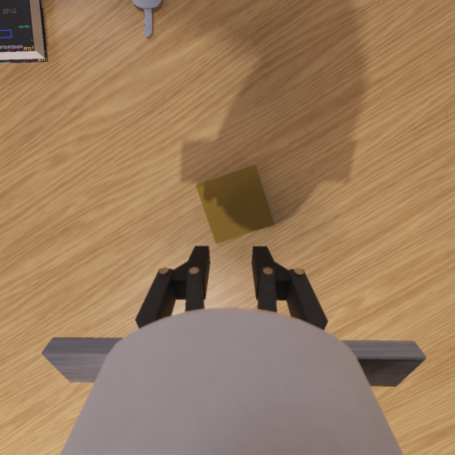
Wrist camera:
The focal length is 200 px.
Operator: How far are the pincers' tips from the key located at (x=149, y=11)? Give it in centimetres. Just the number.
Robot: 19.4
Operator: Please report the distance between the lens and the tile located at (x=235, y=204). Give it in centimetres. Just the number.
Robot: 16.6
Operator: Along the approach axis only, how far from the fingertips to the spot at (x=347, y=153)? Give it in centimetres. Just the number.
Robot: 7.5
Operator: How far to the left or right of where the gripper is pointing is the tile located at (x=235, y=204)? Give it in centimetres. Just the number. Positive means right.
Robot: 0.3
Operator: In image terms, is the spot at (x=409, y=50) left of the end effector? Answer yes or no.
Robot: no
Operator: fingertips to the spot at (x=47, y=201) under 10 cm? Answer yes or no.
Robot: no
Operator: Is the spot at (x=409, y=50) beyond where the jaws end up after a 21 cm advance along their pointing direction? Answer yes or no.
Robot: no
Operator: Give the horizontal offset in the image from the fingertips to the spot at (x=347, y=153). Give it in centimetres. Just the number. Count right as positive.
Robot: 9.4
